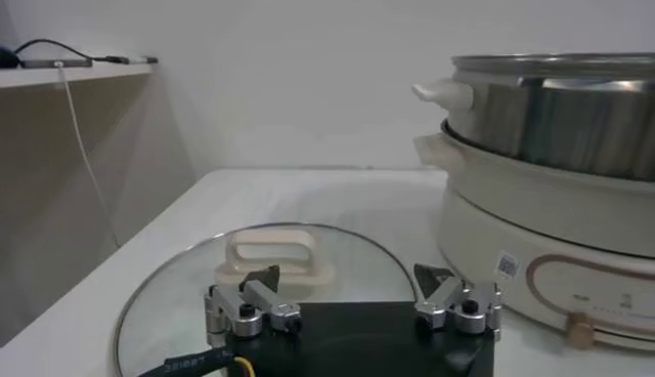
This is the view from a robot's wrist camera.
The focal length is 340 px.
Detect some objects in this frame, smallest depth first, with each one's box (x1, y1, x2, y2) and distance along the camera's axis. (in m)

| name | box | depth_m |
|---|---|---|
| glass pot lid | [452, 52, 655, 78] | 0.203 |
| stainless steel steamer pot | [413, 53, 655, 181] | 0.217 |
| white electric cooker | [413, 55, 655, 350] | 0.252 |
| glass pot lid | [112, 223, 417, 377] | 0.313 |
| white shelf | [0, 64, 152, 89] | 0.410 |

